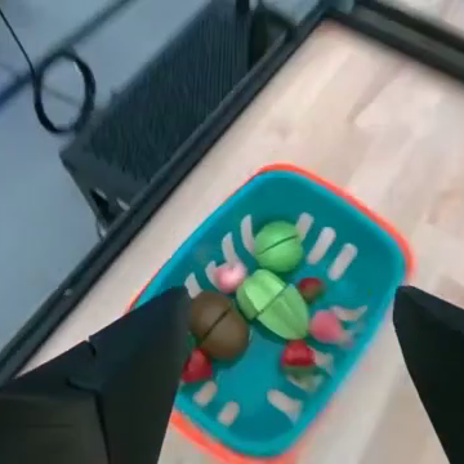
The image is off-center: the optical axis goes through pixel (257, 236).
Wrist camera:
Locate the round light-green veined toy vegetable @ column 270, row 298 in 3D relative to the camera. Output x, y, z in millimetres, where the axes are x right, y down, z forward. [11, 54, 364]
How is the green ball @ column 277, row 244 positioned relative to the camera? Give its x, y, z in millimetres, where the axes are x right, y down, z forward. [20, 8, 394]
